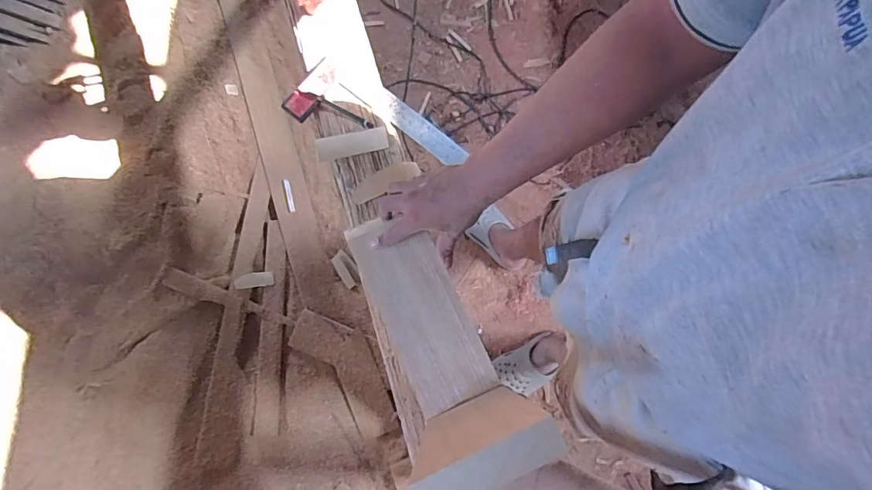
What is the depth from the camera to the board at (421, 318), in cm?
64.1
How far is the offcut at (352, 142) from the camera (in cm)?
71.3
